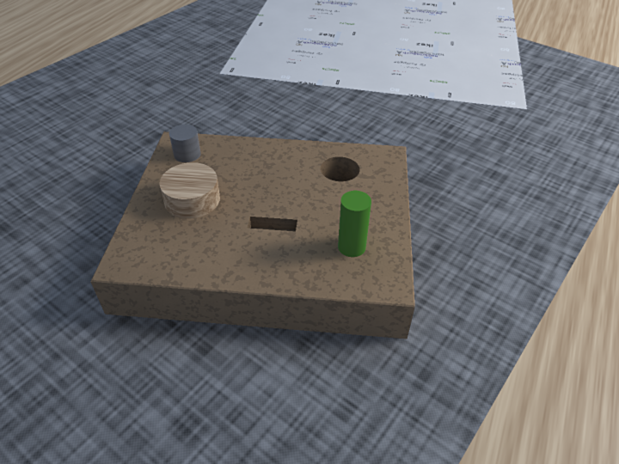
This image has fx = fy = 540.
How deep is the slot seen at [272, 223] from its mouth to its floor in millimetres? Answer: approx. 7mm
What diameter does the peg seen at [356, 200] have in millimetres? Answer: approx. 12mm
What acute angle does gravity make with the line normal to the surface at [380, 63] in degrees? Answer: approx. 0 deg
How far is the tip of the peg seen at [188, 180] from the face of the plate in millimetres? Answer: approx. 12mm
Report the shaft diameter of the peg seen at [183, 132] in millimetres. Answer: approx. 14mm
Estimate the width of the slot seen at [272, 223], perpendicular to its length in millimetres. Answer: approx. 8mm
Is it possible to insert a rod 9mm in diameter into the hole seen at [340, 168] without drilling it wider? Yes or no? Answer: yes
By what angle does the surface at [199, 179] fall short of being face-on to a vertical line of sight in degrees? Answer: approx. 0 deg
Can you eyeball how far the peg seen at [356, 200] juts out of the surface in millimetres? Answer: approx. 27mm
